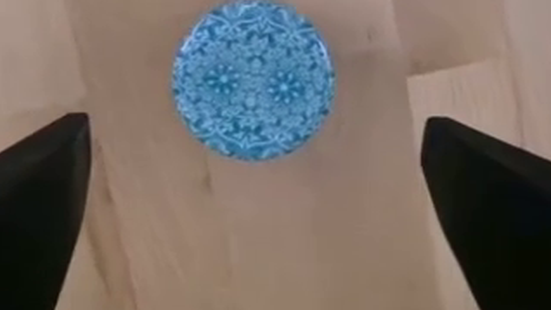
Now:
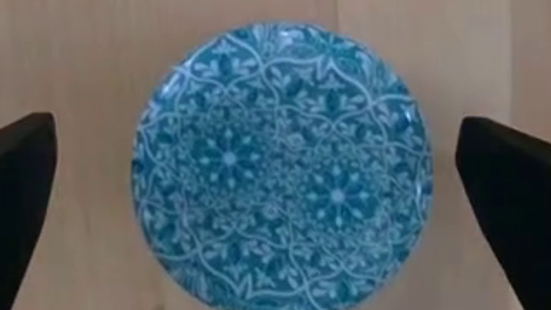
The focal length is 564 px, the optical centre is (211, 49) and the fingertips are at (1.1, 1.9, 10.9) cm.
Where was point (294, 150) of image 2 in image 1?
[256, 68]
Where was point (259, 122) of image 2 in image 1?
[235, 57]
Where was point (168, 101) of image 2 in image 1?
[185, 55]
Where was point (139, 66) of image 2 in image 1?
[165, 37]
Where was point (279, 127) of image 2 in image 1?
[246, 58]
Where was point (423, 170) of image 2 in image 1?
[326, 65]
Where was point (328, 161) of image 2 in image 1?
[275, 70]
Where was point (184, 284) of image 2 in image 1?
[213, 148]
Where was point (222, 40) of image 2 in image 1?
[207, 18]
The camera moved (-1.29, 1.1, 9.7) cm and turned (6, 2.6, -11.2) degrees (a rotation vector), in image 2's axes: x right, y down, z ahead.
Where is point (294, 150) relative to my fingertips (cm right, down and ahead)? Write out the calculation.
Same point in image 1: (256, 68)
Lens distortion: small
With the camera's turn undone = (256, 68) rotated by (-6, -2.6, 11.2) degrees = (220, 133)
Disparity in x = 220 - 294 = -74 px
Pixels from centre = 220 - 211 = 9 px
Depth = (focal length * move right - pixels from centre * move ahead) / disparity = (564 * (-1.29) - 9 * 9.7) / (-74) = (-727.56 - 87.3) / (-74) = -814.86 / (-74) = 11.0 cm
Right of the camera = (x - centre x) * depth / focal length = (294 - 211) * 11.0 / 564 = 1.6 cm
Down from the camera = (y - centre y) * depth / focal length = (150 - 49) * 11.0 / 564 = 2.0 cm
Offset = (right, down, depth) - fingertips = (1.6, 2.0, 11.0) - (1.1, 1.9, 10.9) = (0.5, 0.1, 0.1) cm
Would the fingertips close on that exact spot? yes
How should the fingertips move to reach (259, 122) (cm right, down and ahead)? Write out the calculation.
Same point in image 1: (235, 57)
Lens distortion: small
With the camera's turn undone = (235, 57) rotated by (-6, -2.6, 11.2) degrees = (202, 118)
Disparity in x = 202 - 259 = -57 px
Pixels from centre = 202 - 211 = -9 px
Depth = (focal length * move right - pixels from centre * move ahead) / disparity = (564 * (-1.29) - (-9) * 9.7) / (-57) = (-727.56 - (-87.3)) / (-57) = -640.26 / (-57) = 11.2 cm
Right of the camera = (x - centre x) * depth / focal length = (259 - 211) * 11.2 / 564 = 1.0 cm
Down from the camera = (y - centre y) * depth / focal length = (122 - 49) * 11.2 / 564 = 1.4 cm
Offset = (right, down, depth) - fingertips = (1.0, 1.4, 11.2) - (1.1, 1.9, 10.9) = (-0.1, -0.5, 0.3) cm
Would the fingertips close on that exact spot? yes
